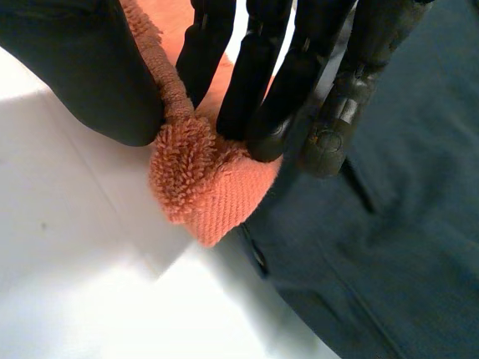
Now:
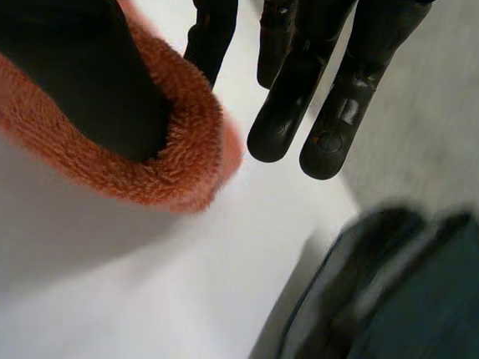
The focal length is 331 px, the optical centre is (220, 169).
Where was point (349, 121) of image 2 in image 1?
on the gripper
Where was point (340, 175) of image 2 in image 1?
hidden
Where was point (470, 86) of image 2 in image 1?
out of view
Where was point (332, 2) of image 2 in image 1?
on the gripper
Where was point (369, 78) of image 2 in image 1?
on the gripper
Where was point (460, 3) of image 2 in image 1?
out of view
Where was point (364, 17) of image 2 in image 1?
on the gripper
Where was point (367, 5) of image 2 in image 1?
on the gripper
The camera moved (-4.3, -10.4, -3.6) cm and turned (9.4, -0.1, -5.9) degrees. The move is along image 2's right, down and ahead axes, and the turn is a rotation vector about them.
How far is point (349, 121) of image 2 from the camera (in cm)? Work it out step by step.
Match in image 1: it moves with the camera, so can't triangulate
Depth by eye ≈ 11.6 cm
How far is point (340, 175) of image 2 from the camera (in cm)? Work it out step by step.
Match in image 1: hidden, so can't triangulate
Depth by eye ≈ 64.8 cm
